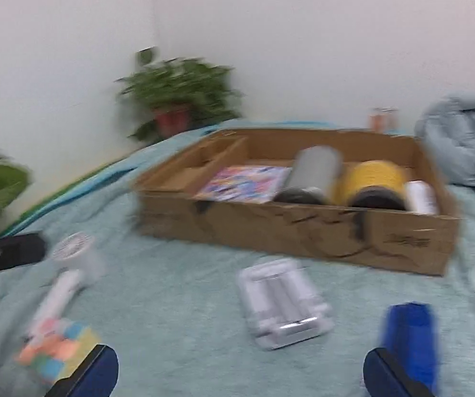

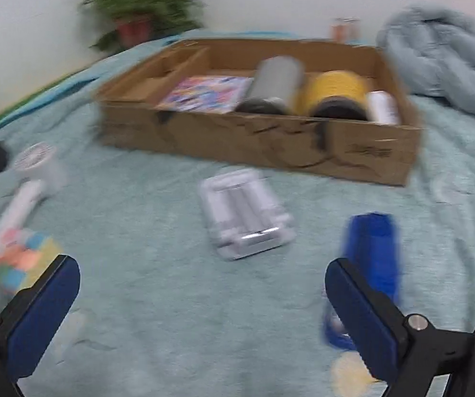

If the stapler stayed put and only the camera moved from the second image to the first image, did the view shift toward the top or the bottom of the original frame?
the top

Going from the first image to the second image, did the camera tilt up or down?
down

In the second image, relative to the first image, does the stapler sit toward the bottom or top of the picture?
top

